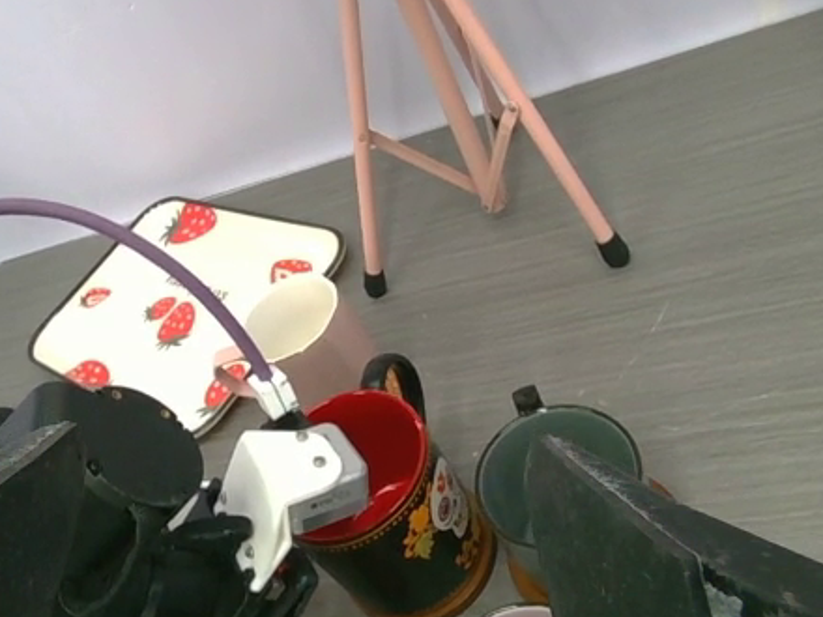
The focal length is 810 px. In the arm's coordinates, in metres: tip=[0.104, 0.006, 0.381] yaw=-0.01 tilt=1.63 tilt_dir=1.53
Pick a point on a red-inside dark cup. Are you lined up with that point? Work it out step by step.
Red-inside dark cup: at (371, 414)
Spot straight below the gripper: below the image
Gap right in the image ~ -0.094 m
Gap up in the image ~ 0.232 m
Image right, in the arm's axes = (cos(yaw), sin(yaw)) = (cos(-0.01), sin(-0.01)) = (1.000, -0.010)
Image up, in the arm's axes = (-sin(yaw), cos(yaw)) = (0.010, 1.000)
Move = gap right * image right + gap up * image up = -0.094 * (1.000, -0.010) + 0.232 * (0.010, 1.000) = (-0.092, 0.233) m
Target = tip + move = (0.104, 0.006) + (-0.092, 0.233) = (0.012, 0.239) m
Length of the move = sqrt((-0.092)**2 + 0.233**2) = 0.251 m
Lined up (within 0.02 m)? 0.251 >= 0.02, so no
